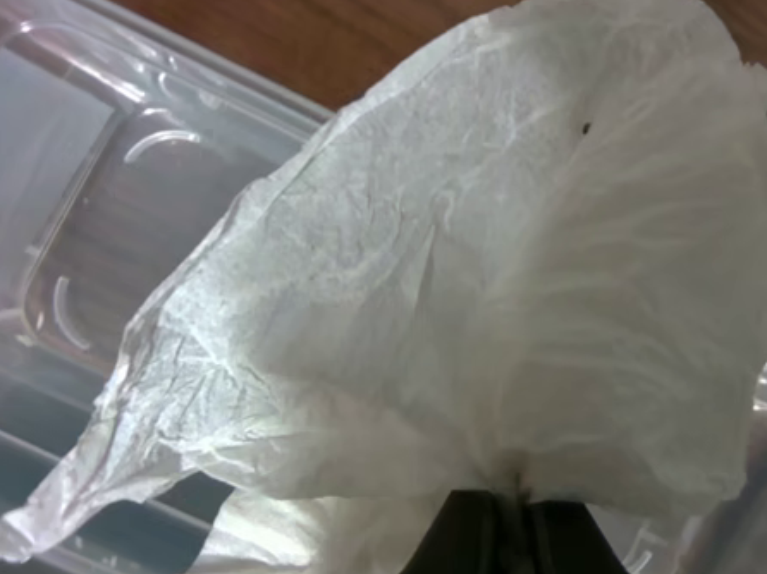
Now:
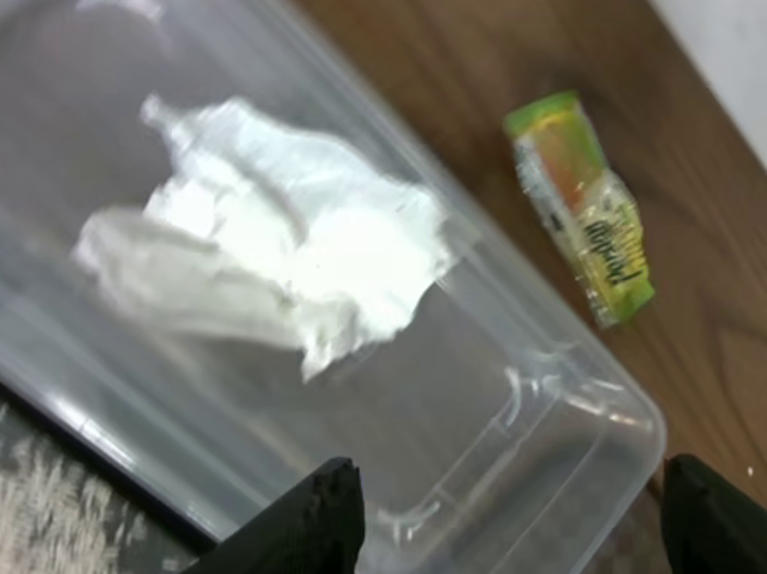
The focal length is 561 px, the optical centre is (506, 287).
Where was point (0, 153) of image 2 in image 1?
[111, 330]
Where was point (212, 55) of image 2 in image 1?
[257, 155]
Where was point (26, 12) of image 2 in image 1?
[86, 186]
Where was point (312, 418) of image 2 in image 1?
hidden
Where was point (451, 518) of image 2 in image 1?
[666, 561]
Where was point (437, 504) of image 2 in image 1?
[646, 550]
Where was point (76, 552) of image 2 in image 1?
out of view
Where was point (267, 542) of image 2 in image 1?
on the gripper
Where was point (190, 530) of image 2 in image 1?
out of view
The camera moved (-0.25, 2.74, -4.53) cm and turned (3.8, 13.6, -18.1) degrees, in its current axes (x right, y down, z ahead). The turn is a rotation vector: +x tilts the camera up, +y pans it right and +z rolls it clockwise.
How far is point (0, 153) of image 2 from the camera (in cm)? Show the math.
In image 1: (111, 330)
Lens distortion: too large to triangulate
Estimated depth ≈ 23.3 cm
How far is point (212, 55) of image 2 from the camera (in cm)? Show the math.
In image 1: (257, 155)
Lens distortion: small
Corrected for the turn = (257, 155) rotated by (-3.8, -13.6, 18.1) degrees = (143, 77)
Shift in x = 143 − 212 = -69 px
Pixels from centre = 143 − 506 = -363 px
Depth = (focal length × move right − pixels from centre × move ahead) / shift = (561 × (-0.25) − (-363) × (-4.53)) / (-69) = (-140.25 − 1644.39) / (-69) = -1784.64 / (-69) = 25.9 cm
